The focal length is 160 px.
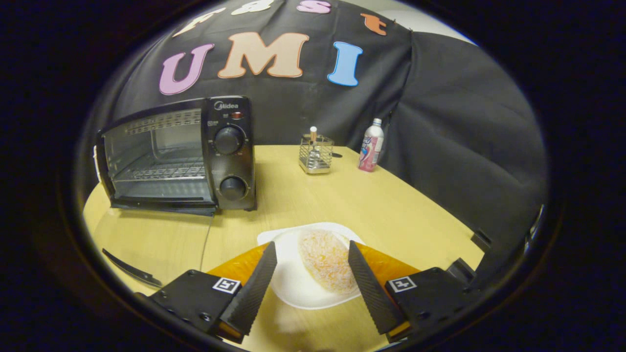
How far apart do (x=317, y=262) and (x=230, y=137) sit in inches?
7.38

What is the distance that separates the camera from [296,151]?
63.6 cm

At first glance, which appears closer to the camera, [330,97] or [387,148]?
[330,97]

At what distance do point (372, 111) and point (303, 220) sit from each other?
771 millimetres

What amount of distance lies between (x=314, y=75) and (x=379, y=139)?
1.436ft

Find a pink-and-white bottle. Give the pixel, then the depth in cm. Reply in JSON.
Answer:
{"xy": [370, 145], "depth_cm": 46.8}

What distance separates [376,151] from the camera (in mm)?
475

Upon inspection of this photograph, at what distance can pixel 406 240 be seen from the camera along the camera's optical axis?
0.219 meters

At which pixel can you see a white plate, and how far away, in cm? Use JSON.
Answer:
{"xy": [293, 288], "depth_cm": 13.0}

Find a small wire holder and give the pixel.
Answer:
[315, 155]

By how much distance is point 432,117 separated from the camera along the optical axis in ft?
1.883

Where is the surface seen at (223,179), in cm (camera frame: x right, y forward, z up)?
(-12.4, 18.9, 0.4)

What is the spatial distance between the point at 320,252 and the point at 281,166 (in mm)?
352

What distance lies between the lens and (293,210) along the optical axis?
0.908 feet

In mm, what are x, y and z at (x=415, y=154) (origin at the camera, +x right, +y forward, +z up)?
(527, 720, 172)

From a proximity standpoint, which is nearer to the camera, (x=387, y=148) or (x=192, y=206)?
(x=192, y=206)

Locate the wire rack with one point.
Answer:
(161, 171)

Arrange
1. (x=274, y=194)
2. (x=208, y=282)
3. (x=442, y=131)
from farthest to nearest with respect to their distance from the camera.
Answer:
(x=442, y=131), (x=274, y=194), (x=208, y=282)

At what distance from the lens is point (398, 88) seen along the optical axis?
65.9 centimetres

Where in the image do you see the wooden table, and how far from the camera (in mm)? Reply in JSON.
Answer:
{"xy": [391, 210], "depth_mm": 302}

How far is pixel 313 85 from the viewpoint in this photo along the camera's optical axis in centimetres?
57.1

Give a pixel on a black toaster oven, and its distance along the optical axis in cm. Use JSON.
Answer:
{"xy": [230, 151], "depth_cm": 16.5}

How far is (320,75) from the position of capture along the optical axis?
21.50 inches
